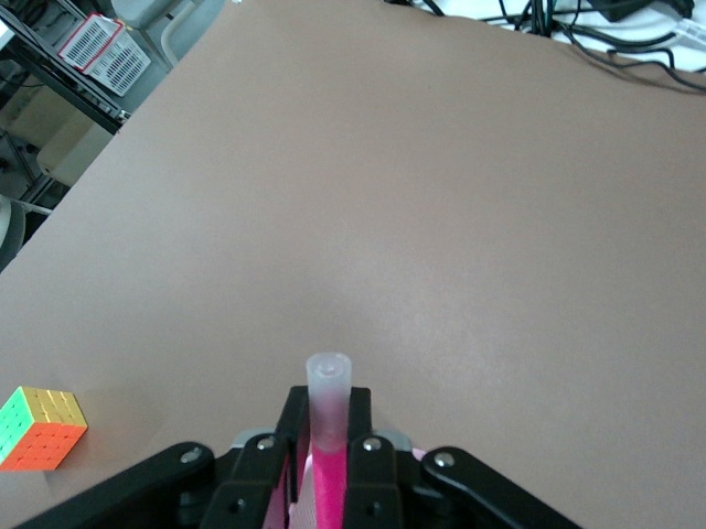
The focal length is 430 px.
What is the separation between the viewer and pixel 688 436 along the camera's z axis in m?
0.253

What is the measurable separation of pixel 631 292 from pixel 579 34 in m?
0.260

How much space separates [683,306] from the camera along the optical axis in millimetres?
279

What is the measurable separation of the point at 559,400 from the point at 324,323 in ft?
0.654

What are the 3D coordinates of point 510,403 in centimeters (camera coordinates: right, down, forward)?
(10.9, 9.5, 30.1)

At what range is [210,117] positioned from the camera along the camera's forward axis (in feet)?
1.943

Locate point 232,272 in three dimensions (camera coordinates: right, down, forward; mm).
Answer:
(-134, 4, 464)

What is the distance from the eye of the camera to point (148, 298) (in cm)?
50.6

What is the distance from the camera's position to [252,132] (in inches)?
21.25

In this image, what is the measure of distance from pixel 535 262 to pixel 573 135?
0.119m

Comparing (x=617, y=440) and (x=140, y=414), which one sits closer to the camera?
(x=617, y=440)

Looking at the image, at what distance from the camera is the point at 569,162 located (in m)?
0.349

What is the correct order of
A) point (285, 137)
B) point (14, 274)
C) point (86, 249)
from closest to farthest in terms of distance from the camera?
point (285, 137)
point (86, 249)
point (14, 274)

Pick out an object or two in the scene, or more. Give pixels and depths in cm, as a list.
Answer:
- pink marker (330,409): 14.8 cm

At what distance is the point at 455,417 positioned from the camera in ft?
1.028

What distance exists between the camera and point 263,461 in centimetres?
11.0

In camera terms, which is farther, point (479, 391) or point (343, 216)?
point (343, 216)

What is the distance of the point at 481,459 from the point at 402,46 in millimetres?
430
